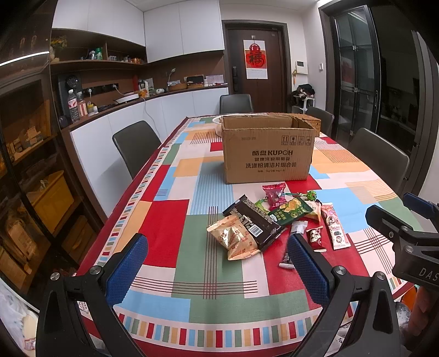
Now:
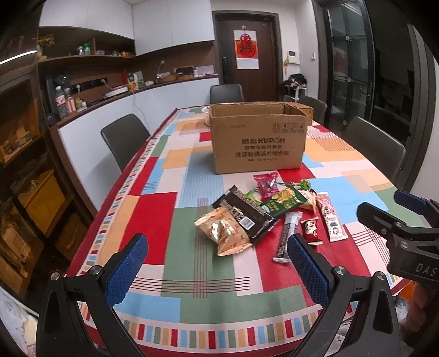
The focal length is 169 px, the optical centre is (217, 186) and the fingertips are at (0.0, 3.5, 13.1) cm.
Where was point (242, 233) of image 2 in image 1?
[251, 240]
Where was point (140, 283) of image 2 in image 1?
[152, 284]
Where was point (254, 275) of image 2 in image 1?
[261, 279]
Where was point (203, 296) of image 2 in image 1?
[212, 298]
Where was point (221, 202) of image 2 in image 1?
[231, 210]
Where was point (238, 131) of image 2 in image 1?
[248, 143]
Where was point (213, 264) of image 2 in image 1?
[223, 268]
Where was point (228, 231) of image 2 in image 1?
[238, 237]
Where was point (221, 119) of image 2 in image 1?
[233, 132]
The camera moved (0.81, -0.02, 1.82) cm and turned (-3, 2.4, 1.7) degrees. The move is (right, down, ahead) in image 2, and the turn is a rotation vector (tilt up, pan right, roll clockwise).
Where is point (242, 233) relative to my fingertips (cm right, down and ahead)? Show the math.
Match in image 1: (251, 240)
Lens distortion: small
Without the rotation = (251, 240) rotated by (3, -2.4, -1.7) degrees = (245, 229)
Disparity in y = 229 - 233 = -4 px, too small to triangulate
Estimated depth ≈ 25.3 cm
Right of the camera ≈ 3.8 cm
Down from the camera ≈ 7.3 cm
Offset = (right, down, depth) - fingertips = (3.8, 7.3, 25.3) - (0.0, 3.5, 13.1) = (3.8, 3.8, 12.2) cm
If I closed now, would that point be between the fingertips? no
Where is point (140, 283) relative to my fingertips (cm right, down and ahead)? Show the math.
Match in image 1: (152, 284)
Lens distortion: too large to triangulate
Estimated depth ≈ 21.0 cm
Right of the camera ≈ -12.0 cm
Down from the camera ≈ 14.9 cm
Offset = (right, down, depth) - fingertips = (-12.0, 14.9, 21.0) - (0.0, 3.5, 13.1) = (-12.0, 11.4, 7.9) cm
If I closed now, would that point be between the fingertips? no
